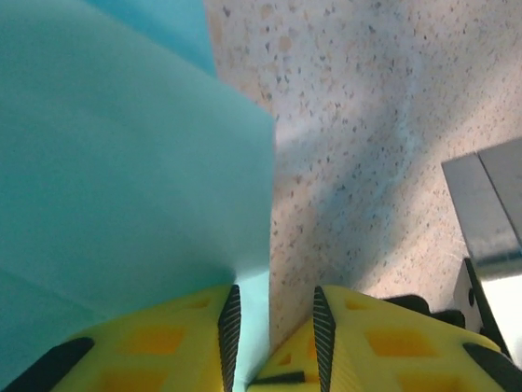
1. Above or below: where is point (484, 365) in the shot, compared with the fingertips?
below
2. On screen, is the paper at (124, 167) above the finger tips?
yes
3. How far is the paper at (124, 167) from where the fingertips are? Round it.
5cm
